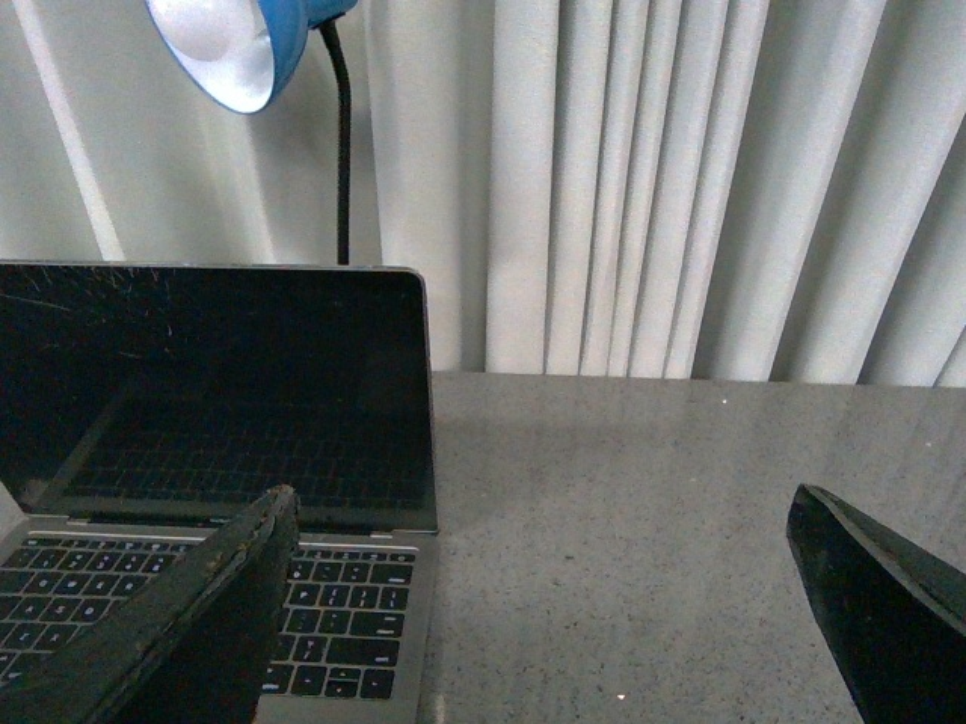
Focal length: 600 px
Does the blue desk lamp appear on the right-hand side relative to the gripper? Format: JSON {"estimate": false}
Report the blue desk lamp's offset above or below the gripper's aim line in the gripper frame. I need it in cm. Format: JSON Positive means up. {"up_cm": 5.7}
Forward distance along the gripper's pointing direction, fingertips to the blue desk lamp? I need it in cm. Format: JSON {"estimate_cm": 33.8}
